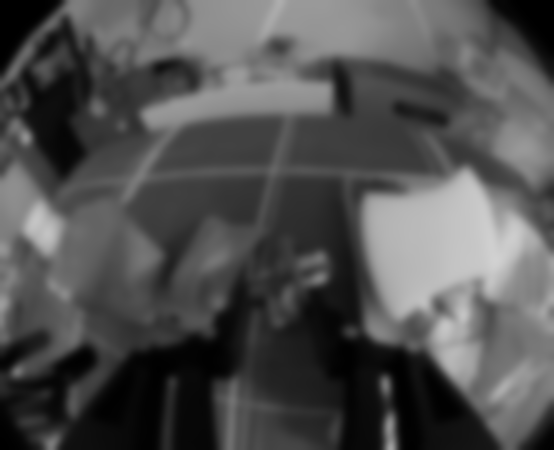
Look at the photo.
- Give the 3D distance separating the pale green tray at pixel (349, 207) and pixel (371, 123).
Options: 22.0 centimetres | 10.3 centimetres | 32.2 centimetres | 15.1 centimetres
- 22.0 centimetres
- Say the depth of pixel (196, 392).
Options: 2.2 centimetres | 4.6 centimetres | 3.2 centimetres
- 4.6 centimetres
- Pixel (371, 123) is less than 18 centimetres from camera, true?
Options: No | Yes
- No
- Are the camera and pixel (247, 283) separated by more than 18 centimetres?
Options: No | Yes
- No
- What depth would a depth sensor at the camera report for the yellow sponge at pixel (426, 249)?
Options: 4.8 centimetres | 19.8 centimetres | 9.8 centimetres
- 9.8 centimetres
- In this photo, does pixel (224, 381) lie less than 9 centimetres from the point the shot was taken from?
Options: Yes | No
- No
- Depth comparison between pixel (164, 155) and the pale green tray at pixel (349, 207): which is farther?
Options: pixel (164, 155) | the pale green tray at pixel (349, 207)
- pixel (164, 155)
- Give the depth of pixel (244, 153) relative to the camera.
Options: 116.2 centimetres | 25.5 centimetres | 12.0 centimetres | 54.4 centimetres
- 25.5 centimetres
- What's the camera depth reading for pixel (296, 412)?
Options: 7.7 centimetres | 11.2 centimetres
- 11.2 centimetres
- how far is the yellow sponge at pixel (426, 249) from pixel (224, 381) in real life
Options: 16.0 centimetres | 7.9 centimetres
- 16.0 centimetres
